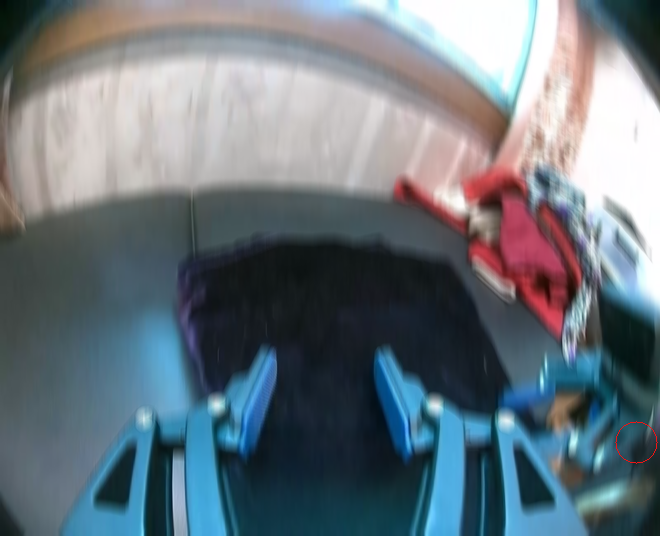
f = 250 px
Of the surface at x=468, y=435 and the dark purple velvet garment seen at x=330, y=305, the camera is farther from the dark purple velvet garment seen at x=330, y=305.
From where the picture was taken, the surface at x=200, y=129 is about 352 mm away.
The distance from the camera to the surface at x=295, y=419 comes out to 123 mm.
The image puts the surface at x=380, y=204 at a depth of 555 mm.
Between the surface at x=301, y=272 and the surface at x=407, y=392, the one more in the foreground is the surface at x=407, y=392.
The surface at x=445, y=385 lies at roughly 153 mm from the camera.
